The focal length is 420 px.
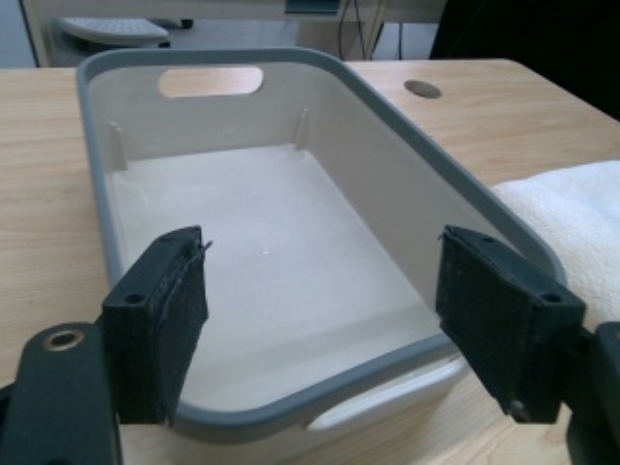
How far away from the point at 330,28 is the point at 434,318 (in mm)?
1708

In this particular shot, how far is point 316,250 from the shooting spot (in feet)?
0.984

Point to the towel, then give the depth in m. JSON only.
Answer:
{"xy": [605, 233], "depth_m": 0.285}

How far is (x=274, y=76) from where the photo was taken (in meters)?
0.340

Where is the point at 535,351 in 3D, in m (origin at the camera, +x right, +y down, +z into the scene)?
(0.037, 0.020, 0.072)

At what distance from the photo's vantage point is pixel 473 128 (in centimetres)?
49.3

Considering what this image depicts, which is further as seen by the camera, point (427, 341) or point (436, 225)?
point (436, 225)

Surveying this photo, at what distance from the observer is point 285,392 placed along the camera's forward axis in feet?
0.725

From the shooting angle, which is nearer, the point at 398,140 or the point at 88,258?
the point at 88,258

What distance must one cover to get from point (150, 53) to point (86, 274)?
0.160 m

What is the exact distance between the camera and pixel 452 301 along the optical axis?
0.095 metres

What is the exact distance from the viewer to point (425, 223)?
0.901ft

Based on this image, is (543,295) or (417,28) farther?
(417,28)

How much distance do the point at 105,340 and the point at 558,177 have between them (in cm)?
34.9

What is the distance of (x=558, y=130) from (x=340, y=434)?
19.19 inches

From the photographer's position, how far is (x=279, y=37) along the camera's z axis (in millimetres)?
2122

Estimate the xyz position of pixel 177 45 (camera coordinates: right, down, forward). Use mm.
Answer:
(-597, -839, 1842)

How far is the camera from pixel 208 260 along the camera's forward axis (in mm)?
274
